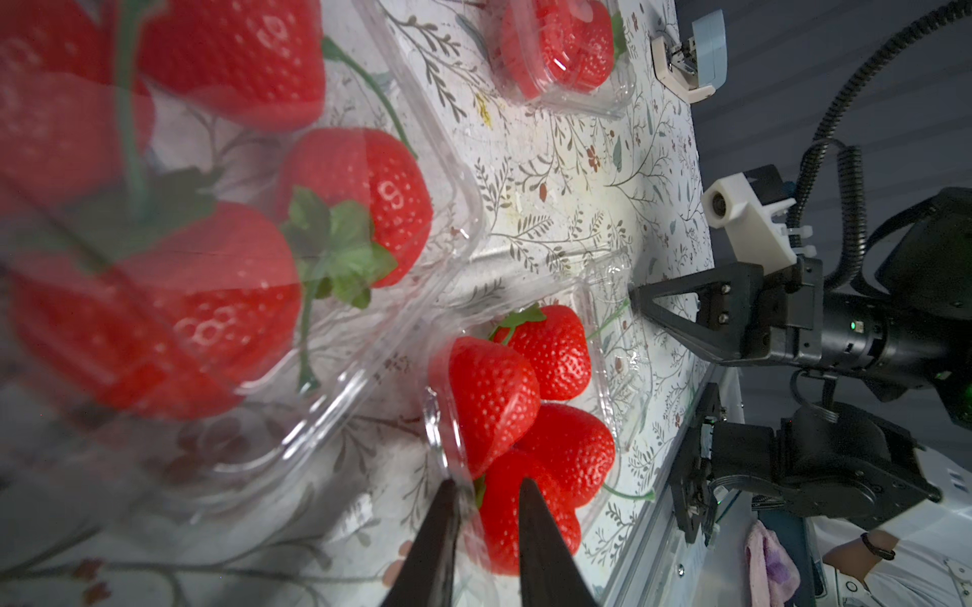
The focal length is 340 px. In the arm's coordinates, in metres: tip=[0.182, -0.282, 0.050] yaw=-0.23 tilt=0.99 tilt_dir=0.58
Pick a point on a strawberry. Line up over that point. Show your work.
Strawberry: pixel (544, 334)
Where the gripper would land: (410, 470)
Offset right in the picture ≈ 0.040 m
Offset up in the picture ≈ 0.046 m
Picture right, in the arm's axes = (cos(yaw), sin(yaw)) = (cos(-0.23), sin(-0.23)) = (0.974, -0.228)
Picture up, in the arm's axes = (-sin(yaw), cos(yaw)) = (0.228, 0.974)
Move = offset right × picture right + offset up × picture up = 0.040 × (0.974, -0.228) + 0.046 × (0.228, 0.974) = (0.049, 0.036) m
Target = tip + move = (0.182, -0.282) + (0.049, 0.036) = (0.231, -0.246) m
Length of the move = √(0.049² + 0.036²) = 0.061 m
Lined up to begin with (within 0.02 m)? 0.061 ≥ 0.02, so no
